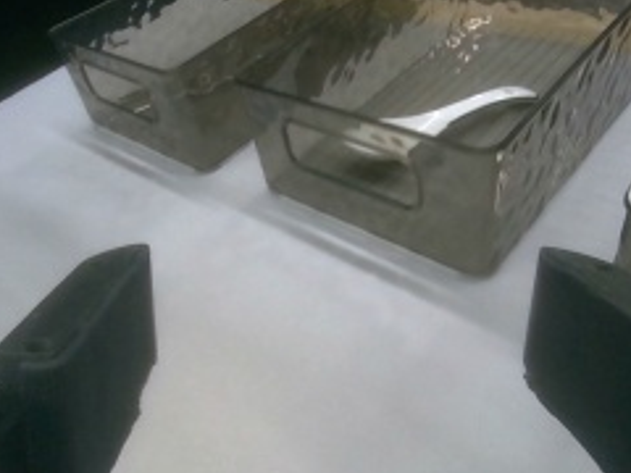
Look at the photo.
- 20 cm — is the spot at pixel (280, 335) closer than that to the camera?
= no
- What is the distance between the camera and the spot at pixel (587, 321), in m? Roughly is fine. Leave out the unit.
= 0.08
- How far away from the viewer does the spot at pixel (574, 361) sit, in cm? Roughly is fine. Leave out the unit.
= 9
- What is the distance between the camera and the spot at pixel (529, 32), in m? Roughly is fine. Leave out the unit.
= 0.44
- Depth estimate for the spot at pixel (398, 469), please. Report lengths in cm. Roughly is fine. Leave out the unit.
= 22
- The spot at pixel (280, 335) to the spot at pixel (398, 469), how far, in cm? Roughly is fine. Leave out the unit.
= 8
